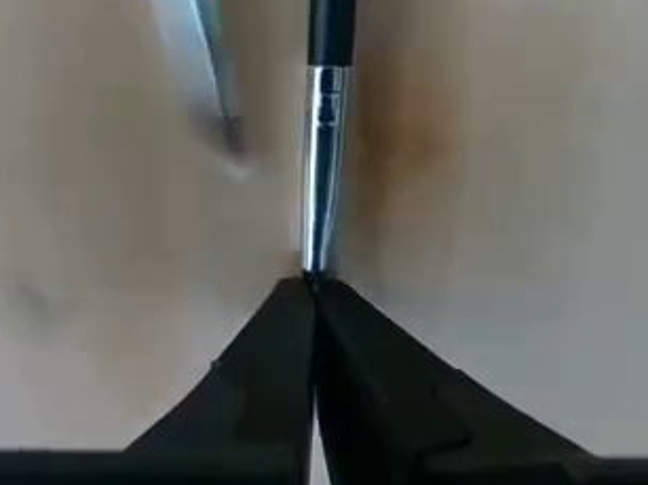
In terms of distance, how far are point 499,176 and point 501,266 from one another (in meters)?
0.016

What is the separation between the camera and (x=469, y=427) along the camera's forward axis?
0.213ft

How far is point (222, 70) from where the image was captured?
9.5 centimetres

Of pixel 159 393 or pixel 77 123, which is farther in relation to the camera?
pixel 159 393

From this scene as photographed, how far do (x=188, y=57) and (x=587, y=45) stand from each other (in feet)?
0.193

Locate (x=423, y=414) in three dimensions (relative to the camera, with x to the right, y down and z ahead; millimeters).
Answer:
(9, 16, 67)

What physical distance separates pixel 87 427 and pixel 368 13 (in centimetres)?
8.2

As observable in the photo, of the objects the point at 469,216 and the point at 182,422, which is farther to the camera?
the point at 469,216

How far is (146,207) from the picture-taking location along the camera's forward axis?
0.333 ft

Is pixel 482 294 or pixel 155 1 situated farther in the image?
pixel 482 294

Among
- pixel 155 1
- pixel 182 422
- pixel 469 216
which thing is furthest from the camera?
pixel 469 216

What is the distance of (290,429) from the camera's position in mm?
63

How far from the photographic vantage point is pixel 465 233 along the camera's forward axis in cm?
11.3

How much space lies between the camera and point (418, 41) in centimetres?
9.8

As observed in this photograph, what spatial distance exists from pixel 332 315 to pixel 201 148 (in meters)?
0.031

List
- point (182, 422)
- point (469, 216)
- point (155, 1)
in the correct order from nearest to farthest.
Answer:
point (182, 422) < point (155, 1) < point (469, 216)

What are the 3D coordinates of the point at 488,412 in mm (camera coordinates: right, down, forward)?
(16, 16, 68)

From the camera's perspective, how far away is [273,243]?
108mm

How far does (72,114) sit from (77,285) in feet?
0.090

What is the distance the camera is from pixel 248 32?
9.4 centimetres

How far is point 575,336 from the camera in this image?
0.125 m

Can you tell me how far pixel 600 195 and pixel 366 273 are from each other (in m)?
0.040

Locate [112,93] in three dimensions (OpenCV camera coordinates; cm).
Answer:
(-3.0, -2.1, 9.4)
